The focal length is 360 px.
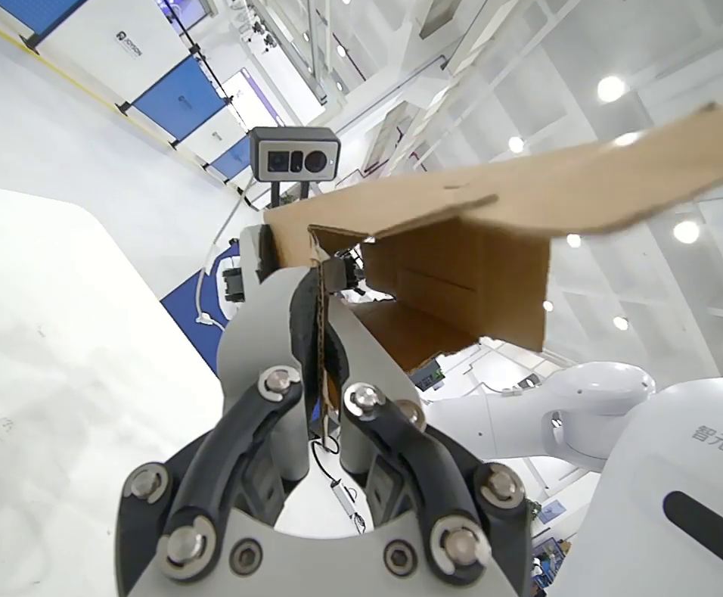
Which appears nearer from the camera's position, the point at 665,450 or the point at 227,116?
the point at 665,450

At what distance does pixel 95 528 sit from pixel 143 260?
2306 mm

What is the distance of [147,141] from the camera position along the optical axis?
12.643ft

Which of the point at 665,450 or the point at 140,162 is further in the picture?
the point at 140,162

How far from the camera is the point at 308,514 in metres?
2.095

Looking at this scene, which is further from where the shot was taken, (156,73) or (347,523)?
(156,73)

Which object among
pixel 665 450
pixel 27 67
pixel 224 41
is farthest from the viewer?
pixel 224 41

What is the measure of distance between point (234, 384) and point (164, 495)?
2.9 centimetres

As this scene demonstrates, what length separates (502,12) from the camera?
5229 millimetres

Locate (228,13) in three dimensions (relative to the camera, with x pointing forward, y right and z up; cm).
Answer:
(592.9, -226.7, 491.6)

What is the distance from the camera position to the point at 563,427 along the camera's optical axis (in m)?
0.478

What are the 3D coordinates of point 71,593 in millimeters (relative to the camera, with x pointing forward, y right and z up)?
(249, -235, -242)

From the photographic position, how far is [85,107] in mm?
2819

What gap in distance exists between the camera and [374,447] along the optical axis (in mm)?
79

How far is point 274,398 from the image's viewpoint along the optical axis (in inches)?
3.22

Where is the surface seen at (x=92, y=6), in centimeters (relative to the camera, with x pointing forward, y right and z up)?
(250.4, -208.4, 229.6)

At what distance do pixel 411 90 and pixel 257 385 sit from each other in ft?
24.999

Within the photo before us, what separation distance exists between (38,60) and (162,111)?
1.595m

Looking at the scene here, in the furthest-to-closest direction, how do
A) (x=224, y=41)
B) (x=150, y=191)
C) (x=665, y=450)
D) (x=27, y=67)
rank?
(x=224, y=41) → (x=150, y=191) → (x=27, y=67) → (x=665, y=450)

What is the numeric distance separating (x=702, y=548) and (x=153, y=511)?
1.116 ft

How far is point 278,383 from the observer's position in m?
0.084

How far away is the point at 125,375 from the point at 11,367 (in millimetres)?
155

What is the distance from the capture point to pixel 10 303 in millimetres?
363
